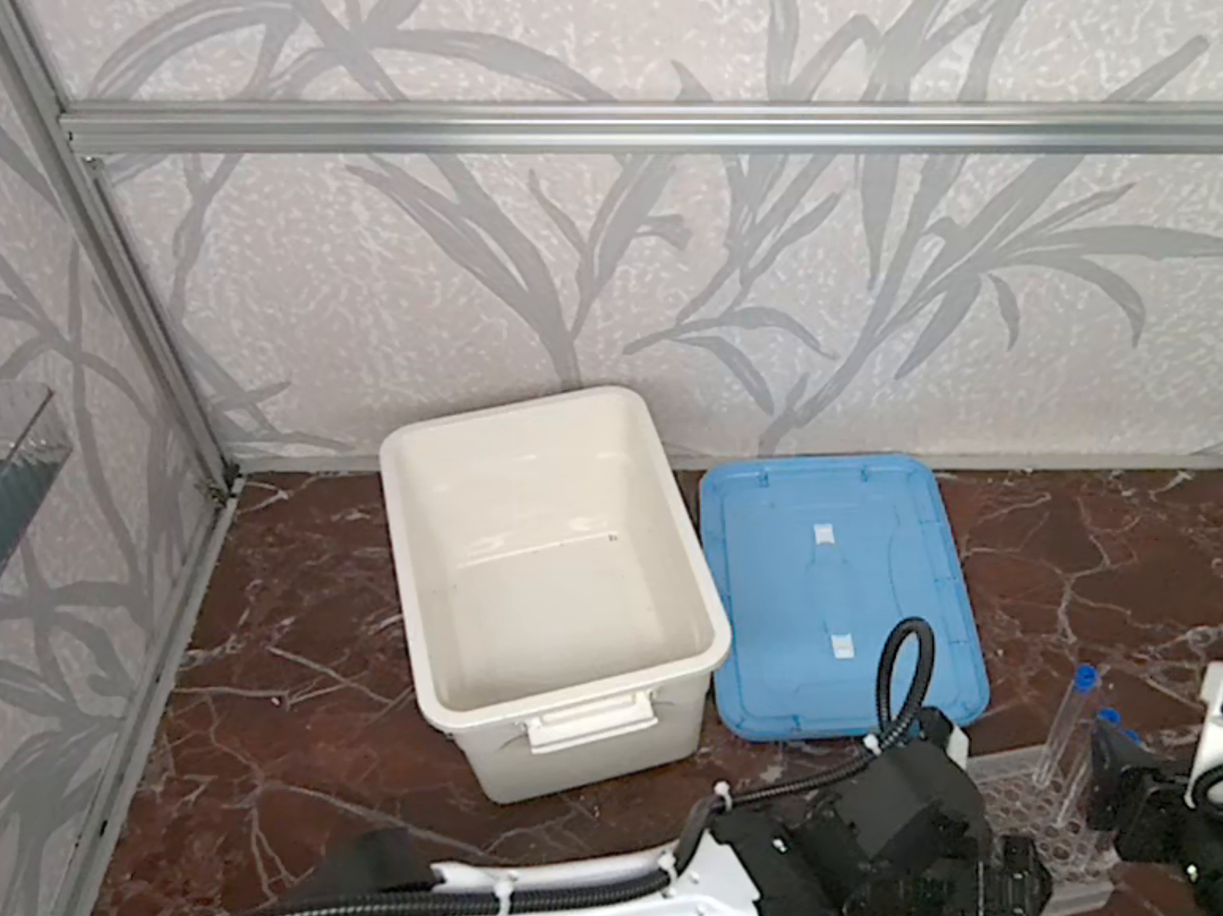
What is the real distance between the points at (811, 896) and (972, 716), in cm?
45.3
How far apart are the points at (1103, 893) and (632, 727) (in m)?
0.39
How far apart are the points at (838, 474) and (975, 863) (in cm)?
57.4
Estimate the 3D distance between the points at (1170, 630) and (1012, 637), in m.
0.15
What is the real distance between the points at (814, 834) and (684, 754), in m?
0.35
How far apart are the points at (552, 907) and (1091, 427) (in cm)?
93.3
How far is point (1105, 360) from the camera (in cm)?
119.0
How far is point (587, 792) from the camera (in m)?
0.99
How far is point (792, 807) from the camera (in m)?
0.68
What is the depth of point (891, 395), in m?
1.22
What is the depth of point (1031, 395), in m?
1.22
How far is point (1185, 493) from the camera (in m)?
1.23
